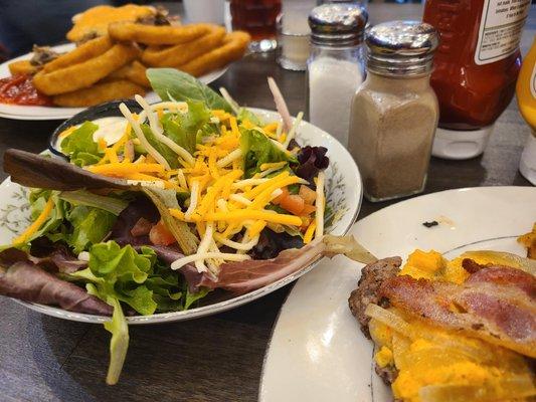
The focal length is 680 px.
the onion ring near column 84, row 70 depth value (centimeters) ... 53
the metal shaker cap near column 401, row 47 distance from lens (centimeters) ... 37
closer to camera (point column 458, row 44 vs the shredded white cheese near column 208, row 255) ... shredded white cheese near column 208, row 255
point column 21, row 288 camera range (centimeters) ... 31
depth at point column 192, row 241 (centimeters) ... 35
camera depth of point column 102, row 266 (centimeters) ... 33
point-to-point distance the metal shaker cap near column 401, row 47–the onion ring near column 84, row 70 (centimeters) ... 27
